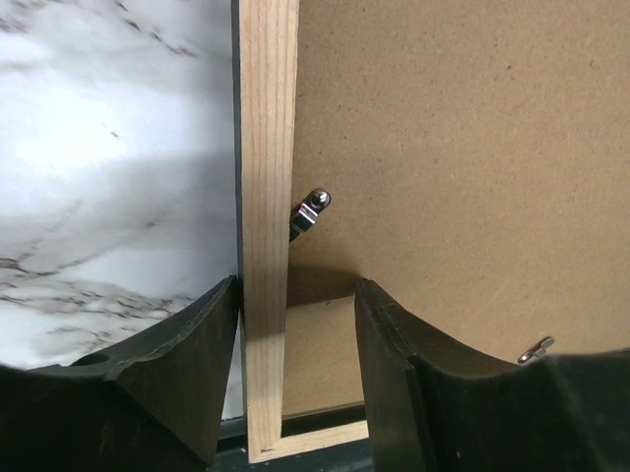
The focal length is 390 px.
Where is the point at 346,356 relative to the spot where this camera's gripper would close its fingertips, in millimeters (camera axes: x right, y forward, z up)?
(19, 27, -34)

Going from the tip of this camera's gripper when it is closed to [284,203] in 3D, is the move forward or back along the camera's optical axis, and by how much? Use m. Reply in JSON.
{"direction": "back", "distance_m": 0.034}

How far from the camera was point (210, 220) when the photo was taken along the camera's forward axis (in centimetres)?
13.5

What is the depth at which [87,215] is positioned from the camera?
4.84 inches

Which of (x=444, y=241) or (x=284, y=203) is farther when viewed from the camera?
(x=444, y=241)

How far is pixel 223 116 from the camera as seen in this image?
4.69 inches

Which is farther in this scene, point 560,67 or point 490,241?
point 490,241

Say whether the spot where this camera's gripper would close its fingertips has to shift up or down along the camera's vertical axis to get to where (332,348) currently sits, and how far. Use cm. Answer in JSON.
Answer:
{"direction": "down", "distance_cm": 2.9}

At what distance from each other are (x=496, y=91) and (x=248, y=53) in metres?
0.087

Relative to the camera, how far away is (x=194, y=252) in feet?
0.459

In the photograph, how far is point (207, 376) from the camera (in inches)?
3.79

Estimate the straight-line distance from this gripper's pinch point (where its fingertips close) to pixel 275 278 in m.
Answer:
0.024

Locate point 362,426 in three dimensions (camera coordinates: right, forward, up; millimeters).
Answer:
(23, 192, -93)

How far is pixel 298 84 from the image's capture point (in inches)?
4.45

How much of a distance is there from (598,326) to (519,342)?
0.057 meters

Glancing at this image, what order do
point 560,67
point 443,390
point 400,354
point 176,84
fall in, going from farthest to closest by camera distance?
point 560,67 > point 176,84 > point 400,354 > point 443,390

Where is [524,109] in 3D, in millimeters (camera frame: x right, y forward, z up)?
(75, 138, 47)

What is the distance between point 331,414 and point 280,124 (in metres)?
0.145

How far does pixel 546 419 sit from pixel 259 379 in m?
0.128

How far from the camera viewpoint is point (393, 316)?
4.01 inches

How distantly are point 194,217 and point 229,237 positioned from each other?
1.5 centimetres

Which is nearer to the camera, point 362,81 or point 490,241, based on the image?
point 362,81

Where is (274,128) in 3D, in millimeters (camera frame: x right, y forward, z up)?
(-12, 105, 31)

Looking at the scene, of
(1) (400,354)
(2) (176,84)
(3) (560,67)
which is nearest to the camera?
(1) (400,354)

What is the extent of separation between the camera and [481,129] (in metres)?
0.137

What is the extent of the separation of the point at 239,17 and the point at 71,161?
0.217 feet

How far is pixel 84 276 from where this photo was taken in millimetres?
133
